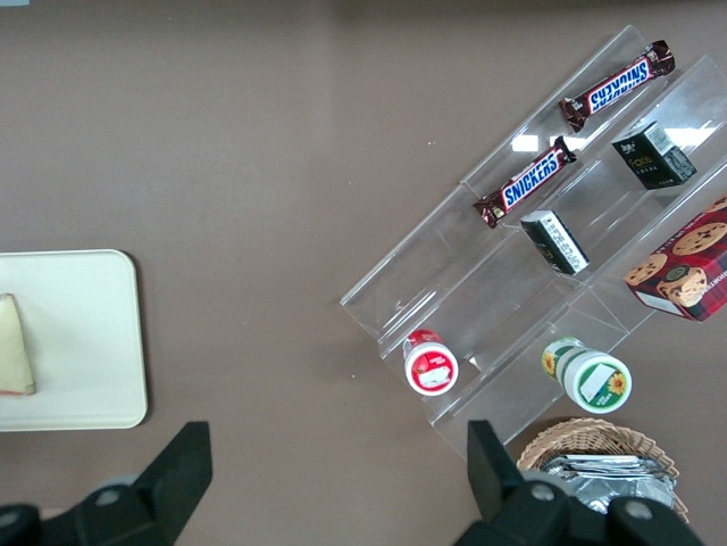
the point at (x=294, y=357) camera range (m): 0.633
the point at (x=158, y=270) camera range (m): 0.624
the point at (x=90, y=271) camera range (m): 0.627
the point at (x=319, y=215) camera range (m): 0.613
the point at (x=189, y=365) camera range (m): 0.638
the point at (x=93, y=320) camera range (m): 0.634
